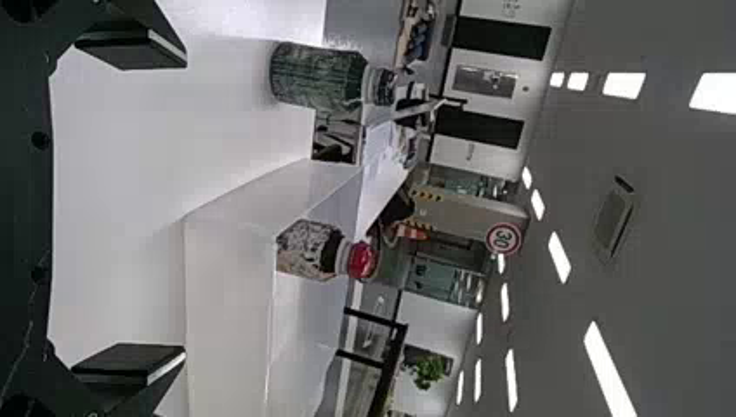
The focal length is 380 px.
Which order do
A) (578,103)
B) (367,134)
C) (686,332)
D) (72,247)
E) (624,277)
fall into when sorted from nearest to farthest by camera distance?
1. (72,247)
2. (367,134)
3. (686,332)
4. (624,277)
5. (578,103)

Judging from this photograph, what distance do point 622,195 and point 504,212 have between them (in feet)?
15.471

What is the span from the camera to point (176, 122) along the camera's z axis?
285mm

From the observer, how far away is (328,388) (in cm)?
509.7

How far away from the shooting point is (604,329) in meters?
3.730

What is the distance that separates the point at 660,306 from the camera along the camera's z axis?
9.729 ft

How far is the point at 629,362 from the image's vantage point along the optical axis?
10.456 ft

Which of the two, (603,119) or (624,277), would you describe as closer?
(624,277)

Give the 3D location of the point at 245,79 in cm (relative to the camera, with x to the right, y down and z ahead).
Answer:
(-11.8, -12.3, 35.9)

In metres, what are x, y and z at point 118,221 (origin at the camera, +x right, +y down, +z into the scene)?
(-0.171, 0.010, 0.255)

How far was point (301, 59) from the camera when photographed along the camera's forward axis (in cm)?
38.6

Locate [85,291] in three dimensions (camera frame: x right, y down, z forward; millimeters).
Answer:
(-184, 55, 243)

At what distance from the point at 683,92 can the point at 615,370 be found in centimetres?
257.0

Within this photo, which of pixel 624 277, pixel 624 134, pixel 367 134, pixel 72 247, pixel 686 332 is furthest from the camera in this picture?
pixel 624 134

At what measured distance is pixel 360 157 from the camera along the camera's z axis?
125.8cm

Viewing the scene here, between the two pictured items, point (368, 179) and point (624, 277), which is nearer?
point (368, 179)

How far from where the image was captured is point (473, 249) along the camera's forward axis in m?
12.373

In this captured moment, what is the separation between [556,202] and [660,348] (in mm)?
3996

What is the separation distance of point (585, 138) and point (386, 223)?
4969 mm

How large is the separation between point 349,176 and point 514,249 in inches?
203.56

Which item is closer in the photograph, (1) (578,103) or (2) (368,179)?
(2) (368,179)

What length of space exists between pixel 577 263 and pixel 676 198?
6.487ft

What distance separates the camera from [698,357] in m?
2.465
